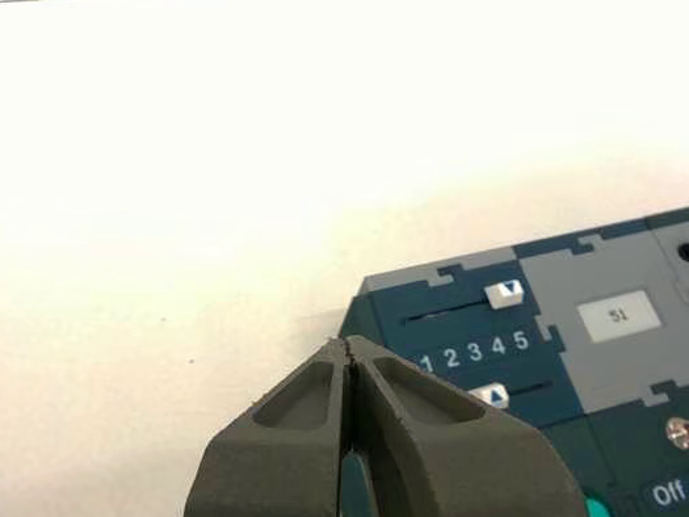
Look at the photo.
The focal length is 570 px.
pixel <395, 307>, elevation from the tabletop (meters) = 0.09
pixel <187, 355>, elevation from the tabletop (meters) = 0.00
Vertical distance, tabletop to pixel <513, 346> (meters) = 0.09
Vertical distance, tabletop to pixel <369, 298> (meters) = 0.09
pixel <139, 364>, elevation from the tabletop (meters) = 0.00
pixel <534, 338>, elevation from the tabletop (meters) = 0.09
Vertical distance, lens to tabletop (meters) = 0.40
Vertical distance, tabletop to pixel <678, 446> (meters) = 0.09
